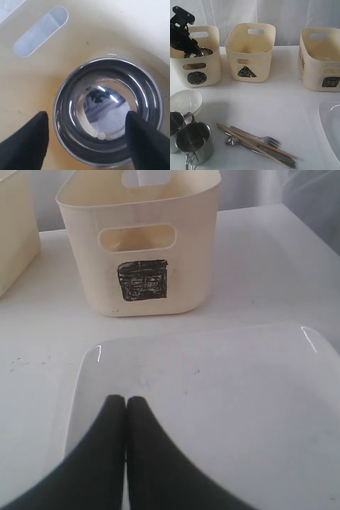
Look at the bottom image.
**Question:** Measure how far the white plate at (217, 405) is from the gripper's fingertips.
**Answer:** About 22 centimetres.

